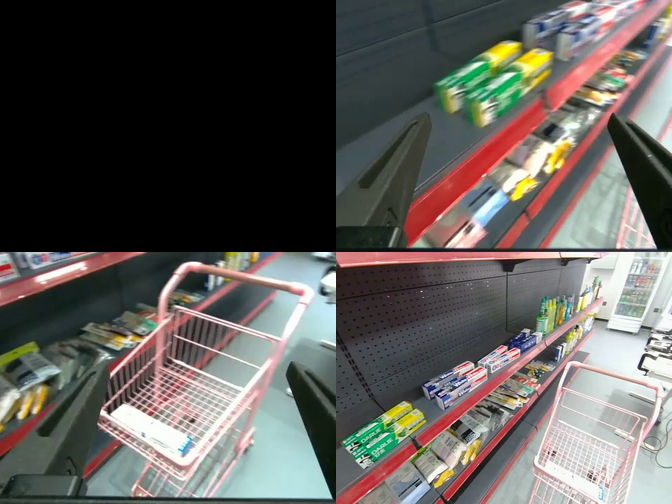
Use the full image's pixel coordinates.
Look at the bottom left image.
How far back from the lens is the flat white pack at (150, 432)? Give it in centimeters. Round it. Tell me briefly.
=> The z-distance from the camera to the flat white pack at (150, 432) is 61 cm.
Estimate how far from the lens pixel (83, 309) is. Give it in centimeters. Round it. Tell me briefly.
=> Relative to the camera, pixel (83, 309) sits at a depth of 114 cm.
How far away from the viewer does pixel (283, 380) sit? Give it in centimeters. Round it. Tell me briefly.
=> The camera sees pixel (283, 380) at a depth of 156 cm.
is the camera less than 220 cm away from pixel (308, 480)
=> Yes
